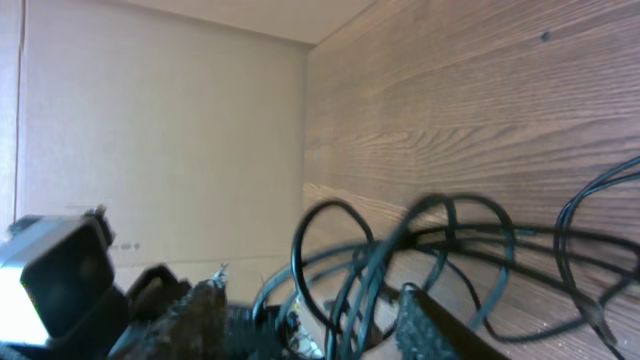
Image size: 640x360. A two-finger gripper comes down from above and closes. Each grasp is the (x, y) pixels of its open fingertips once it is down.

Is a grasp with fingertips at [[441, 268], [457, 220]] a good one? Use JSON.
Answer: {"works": false, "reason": "slips"}

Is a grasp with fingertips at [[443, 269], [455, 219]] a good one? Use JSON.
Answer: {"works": false, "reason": "slips"}

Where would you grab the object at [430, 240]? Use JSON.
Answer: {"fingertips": [[447, 217], [452, 273]]}

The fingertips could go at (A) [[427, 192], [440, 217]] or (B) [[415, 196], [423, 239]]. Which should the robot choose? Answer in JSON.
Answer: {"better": "A", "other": "blocked"}

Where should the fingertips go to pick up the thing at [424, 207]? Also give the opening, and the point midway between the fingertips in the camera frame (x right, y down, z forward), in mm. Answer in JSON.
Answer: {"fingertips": [[430, 193], [438, 216]], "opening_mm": 36, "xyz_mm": [167, 38, 463]}

